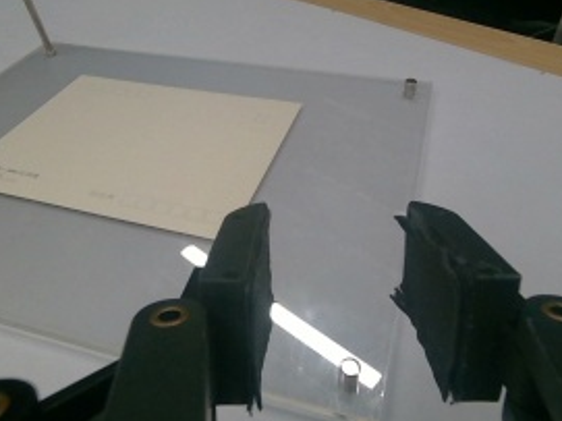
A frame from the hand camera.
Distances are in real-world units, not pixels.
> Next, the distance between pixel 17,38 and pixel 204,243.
I get 325 millimetres.
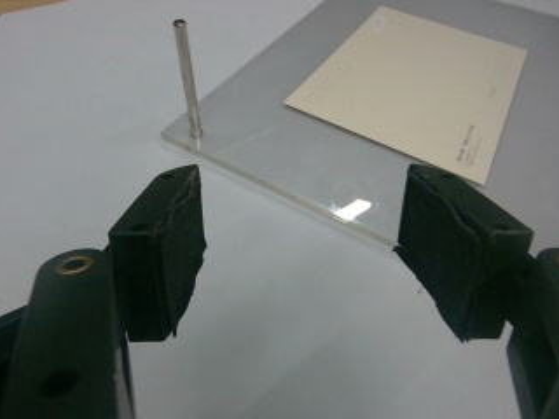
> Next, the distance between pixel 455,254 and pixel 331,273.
I get 91 millimetres.
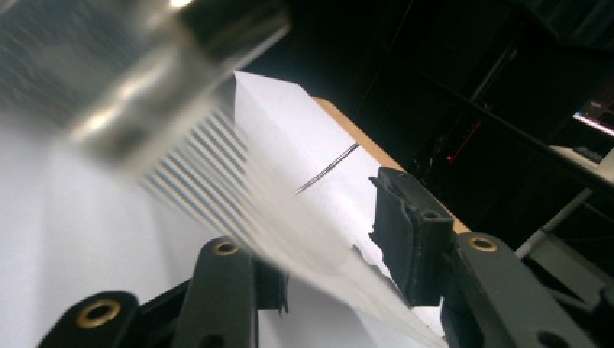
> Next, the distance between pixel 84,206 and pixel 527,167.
I get 1856 millimetres.
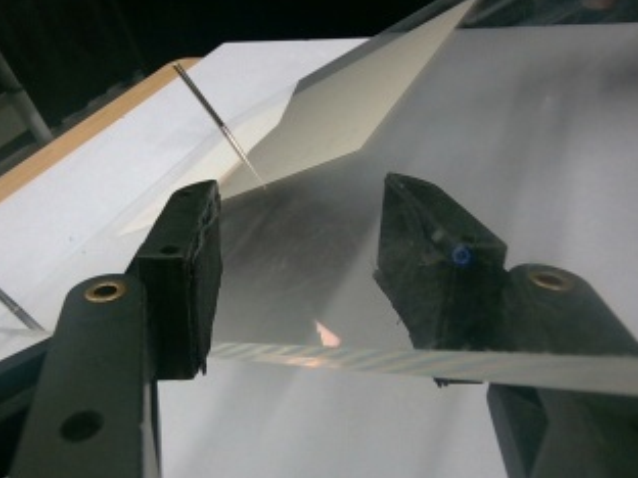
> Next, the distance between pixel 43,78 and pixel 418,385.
I get 2411 millimetres.
